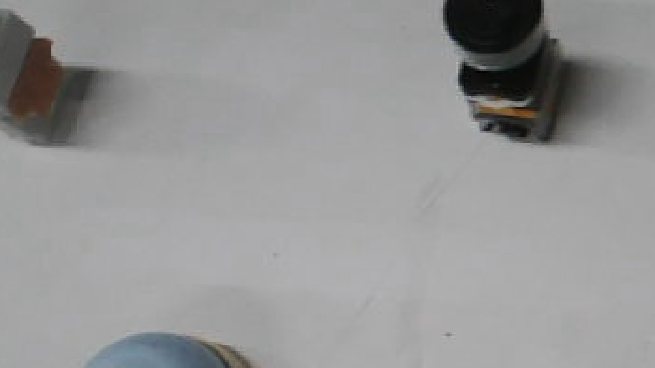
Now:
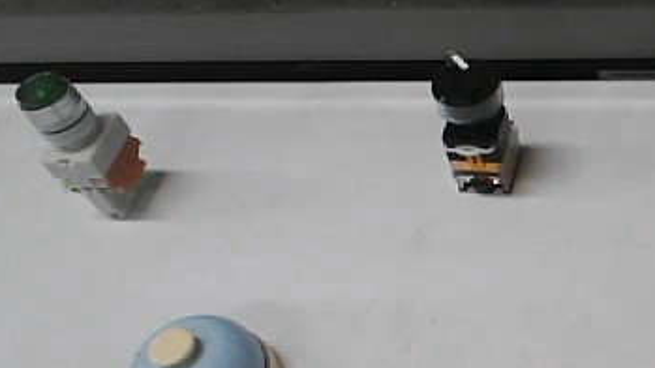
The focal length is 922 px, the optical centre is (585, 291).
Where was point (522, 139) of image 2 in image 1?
[566, 53]
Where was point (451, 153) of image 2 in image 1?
[471, 100]
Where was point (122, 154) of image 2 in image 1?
[27, 69]
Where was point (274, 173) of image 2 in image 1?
[234, 83]
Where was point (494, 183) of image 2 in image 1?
[528, 129]
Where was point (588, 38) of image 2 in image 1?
out of view
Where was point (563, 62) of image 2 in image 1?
out of view
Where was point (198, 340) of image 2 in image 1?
out of view
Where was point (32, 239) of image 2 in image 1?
out of view
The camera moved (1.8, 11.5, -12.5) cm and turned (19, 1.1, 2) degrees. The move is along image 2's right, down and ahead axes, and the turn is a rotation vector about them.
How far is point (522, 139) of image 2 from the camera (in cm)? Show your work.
Match in image 1: (566, 53)
Lens distortion: small
Corrected for the turn = (566, 53) rotated by (-19, -1.1, -2) degrees = (546, 365)
Parallax in y = 365 - 139 = 226 px
Pixels from centre = 365 - 291 = 74 px
Depth = (focal length · move down - pixels from centre · move ahead) / parallax = (922 · 11.5 - 74 · (-12.5)) / 226 = (10603 - (-925)) / 226 = 11528 / 226 = 51.0 cm
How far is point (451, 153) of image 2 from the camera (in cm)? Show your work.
Match in image 1: (471, 100)
Lens distortion: small
Corrected for the turn = (471, 100) rotated by (-19, -1.1, -2) degrees = (453, 413)
Parallax in y = 413 - 153 = 260 px
Pixels from centre = 413 - 291 = 122 px
Depth = (focal length · move down - pixels from centre · move ahead) / parallax = (922 · 11.5 - 122 · (-12.5)) / 260 = (10603 - (-1525)) / 260 = 12128 / 260 = 46.6 cm
